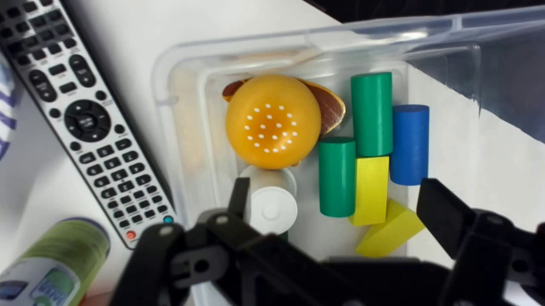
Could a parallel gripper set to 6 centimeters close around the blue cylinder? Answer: Yes
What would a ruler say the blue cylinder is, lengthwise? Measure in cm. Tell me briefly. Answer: Approximately 6.4 centimeters.
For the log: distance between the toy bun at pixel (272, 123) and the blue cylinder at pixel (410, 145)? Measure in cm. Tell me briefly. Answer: About 10.9 centimeters apart.
